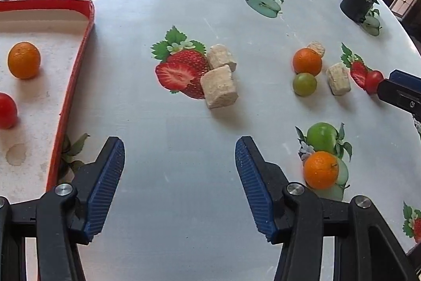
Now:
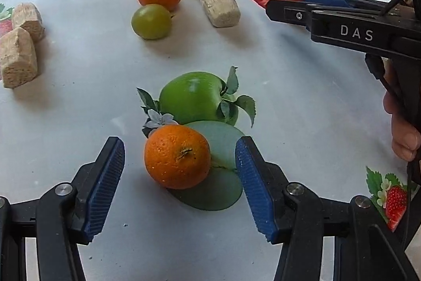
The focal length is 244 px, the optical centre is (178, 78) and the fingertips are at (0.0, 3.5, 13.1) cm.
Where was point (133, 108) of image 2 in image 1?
[293, 139]
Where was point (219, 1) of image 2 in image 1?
[342, 79]
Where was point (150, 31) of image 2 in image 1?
[304, 91]
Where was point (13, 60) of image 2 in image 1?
[231, 90]
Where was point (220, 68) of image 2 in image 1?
[335, 122]
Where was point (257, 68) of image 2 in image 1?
[354, 126]
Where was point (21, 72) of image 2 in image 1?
[228, 99]
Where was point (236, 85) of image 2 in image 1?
[343, 135]
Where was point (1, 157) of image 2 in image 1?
[200, 160]
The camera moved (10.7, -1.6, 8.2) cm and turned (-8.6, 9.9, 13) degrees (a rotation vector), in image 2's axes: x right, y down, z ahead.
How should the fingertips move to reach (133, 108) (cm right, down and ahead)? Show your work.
Match in image 1: (293, 139)
Lens distortion: too large to triangulate
Estimated depth ≈ 15.0 cm
Right of the camera = (x − centre x) × depth / focal length = (133 − 178) × 15.0 / 244 = -2.8 cm
Down from the camera = (y − centre y) × depth / focal length = (108 − 78) × 15.0 / 244 = 1.8 cm
From the fingertips = (right, down, depth) − fingertips = (-2.8, 1.8, 15.0) − (0.0, 3.5, 13.1) = (-2.8, -1.7, 1.9) cm
Between the fingers? no
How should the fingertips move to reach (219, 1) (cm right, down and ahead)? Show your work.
Match in image 1: (342, 79)
Lens distortion: too large to triangulate
Estimated depth ≈ 17.8 cm
Right of the camera ≈ 3.1 cm
Down from the camera ≈ -5.9 cm
From the fingertips = (right, down, depth) − fingertips = (3.1, -5.9, 17.8) − (0.0, 3.5, 13.1) = (3.1, -9.4, 4.7) cm
Between the fingers? no
